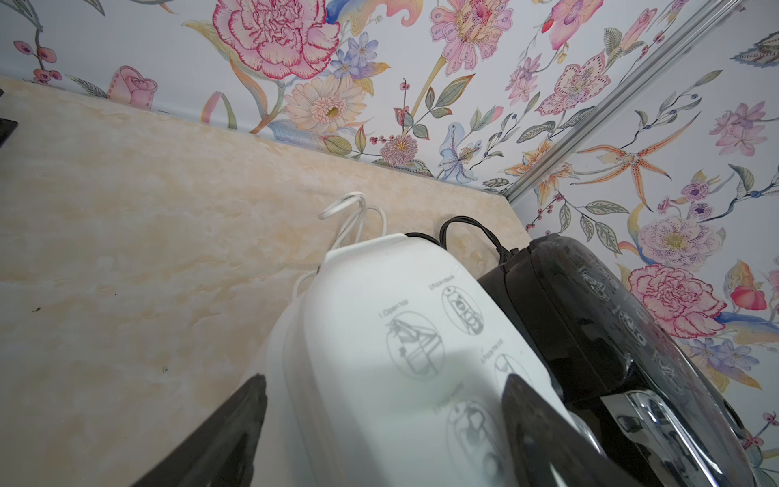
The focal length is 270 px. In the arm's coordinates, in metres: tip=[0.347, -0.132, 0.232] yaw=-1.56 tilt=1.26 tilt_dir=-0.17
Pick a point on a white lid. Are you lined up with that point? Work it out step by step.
White lid: at (392, 321)
Spot straight below the gripper: (386, 392)
Offset right in the image: about -0.006 m (measured parallel to the ground, though from here the point appears right of the landing spot)
Offset up in the image: about 0.017 m
Image right, in the arm's axes = (cos(yaw), sin(yaw)) = (cos(-1.56), sin(-1.56)) = (0.011, -1.000)
Image up, in the arm's axes = (-sin(yaw), cos(yaw)) = (1.000, 0.011)
Move = offset right * image right + offset up * image up = -0.006 * (0.011, -1.000) + 0.017 * (1.000, 0.011) = (0.017, 0.006) m
Target = tip + move = (0.347, -0.132) + (0.017, 0.006) = (0.364, -0.126) m
Distance to move = sqrt(0.017^2 + 0.006^2) = 0.018 m
Lined up (within 0.02 m)? 0.018 < 0.02, so yes
